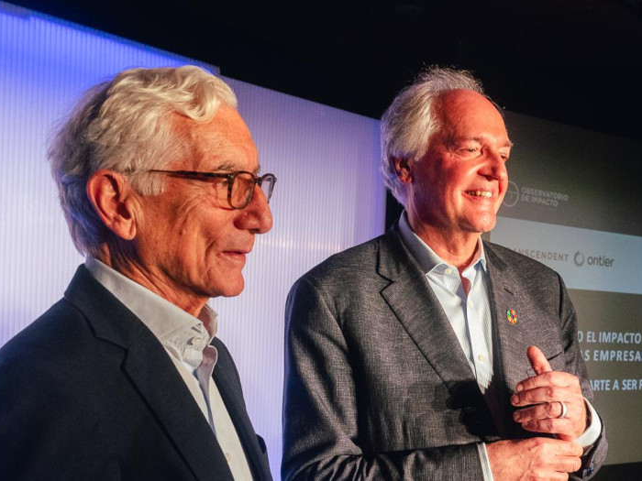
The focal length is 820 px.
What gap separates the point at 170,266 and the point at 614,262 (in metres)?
3.91

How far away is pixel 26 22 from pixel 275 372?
6.09 ft

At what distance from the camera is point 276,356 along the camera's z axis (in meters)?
3.91

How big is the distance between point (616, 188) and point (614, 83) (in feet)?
2.62

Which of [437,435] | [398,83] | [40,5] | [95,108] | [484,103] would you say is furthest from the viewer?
[398,83]

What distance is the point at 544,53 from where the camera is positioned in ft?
15.0

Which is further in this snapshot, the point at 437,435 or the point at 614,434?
the point at 614,434

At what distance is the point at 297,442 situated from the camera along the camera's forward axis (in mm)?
1611

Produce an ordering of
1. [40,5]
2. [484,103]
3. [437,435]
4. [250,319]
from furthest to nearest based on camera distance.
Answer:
1. [250,319]
2. [40,5]
3. [484,103]
4. [437,435]

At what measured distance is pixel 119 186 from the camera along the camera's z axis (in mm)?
1203

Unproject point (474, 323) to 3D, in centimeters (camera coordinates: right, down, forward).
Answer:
(34, 18, 177)

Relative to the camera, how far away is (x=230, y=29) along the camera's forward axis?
399 centimetres

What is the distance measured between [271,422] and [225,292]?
270 centimetres

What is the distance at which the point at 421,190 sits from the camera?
188 centimetres

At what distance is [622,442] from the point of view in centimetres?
463

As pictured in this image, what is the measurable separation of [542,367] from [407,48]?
3.30 meters

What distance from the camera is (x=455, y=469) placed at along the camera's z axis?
1484 millimetres

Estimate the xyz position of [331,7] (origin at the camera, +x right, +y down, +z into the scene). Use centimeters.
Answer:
(5, -114, 400)

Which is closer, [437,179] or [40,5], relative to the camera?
[437,179]

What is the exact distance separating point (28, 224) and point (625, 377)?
131 inches

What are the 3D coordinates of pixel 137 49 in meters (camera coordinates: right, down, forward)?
(-0.74, -0.78, 3.41)

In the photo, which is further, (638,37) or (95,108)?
(638,37)

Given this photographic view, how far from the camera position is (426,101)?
193cm
